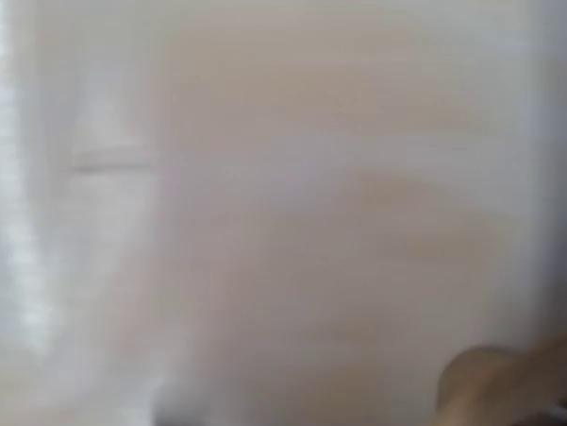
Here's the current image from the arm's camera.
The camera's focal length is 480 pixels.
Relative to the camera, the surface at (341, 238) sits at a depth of 93 mm.
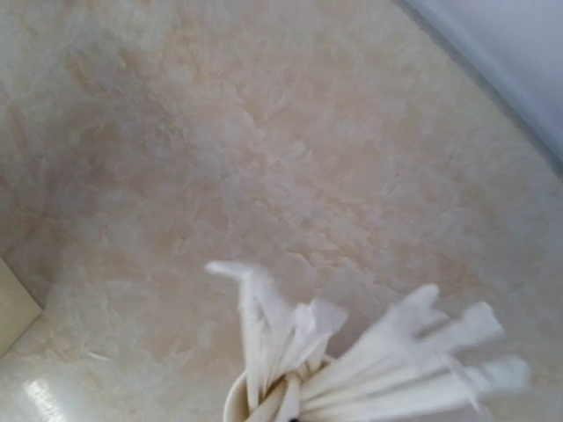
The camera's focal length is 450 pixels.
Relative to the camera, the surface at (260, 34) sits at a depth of 448 mm.
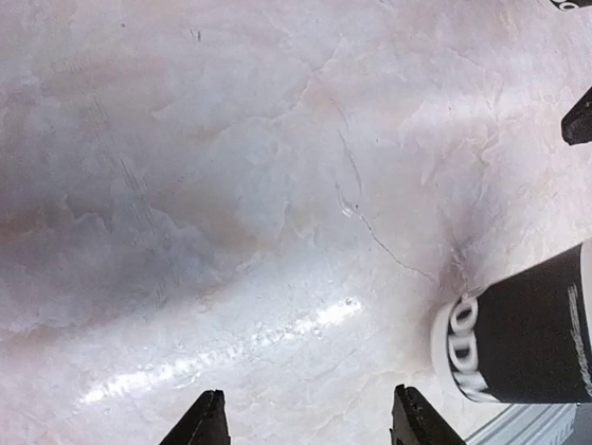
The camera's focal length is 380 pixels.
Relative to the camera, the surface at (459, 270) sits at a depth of 217 mm.
